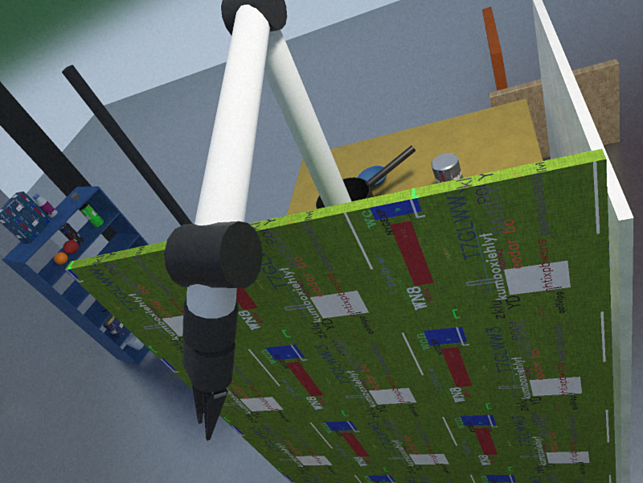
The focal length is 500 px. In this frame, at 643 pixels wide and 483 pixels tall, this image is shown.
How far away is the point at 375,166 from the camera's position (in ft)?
5.359

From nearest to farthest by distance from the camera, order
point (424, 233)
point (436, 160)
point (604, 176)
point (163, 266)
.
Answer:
point (604, 176)
point (424, 233)
point (163, 266)
point (436, 160)

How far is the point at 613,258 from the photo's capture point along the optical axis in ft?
2.908

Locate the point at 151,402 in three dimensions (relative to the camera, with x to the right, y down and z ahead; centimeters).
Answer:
(-87.4, 82.5, 258.8)

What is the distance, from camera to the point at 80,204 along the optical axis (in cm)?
249.7

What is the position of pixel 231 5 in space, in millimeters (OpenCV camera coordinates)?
(-150, -394, 841)

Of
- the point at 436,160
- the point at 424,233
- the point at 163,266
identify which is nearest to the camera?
the point at 424,233

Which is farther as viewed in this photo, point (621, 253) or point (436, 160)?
point (436, 160)

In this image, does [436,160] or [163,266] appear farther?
[436,160]

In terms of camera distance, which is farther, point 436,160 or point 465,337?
point 436,160

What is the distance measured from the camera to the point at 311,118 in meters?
0.969

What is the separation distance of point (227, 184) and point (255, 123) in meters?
0.137

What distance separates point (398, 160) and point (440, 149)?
225mm

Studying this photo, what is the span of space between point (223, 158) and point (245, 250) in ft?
0.448

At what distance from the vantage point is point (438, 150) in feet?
5.299

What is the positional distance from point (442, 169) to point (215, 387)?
941 mm

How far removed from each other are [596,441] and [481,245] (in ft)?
2.023

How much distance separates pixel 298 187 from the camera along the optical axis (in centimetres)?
177.9

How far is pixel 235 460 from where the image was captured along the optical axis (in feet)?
7.075

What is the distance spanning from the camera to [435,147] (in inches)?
64.33

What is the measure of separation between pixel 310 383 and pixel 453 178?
70.5 centimetres

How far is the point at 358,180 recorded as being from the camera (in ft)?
4.983

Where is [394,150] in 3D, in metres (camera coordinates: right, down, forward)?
(0.247, -0.308, 1.712)
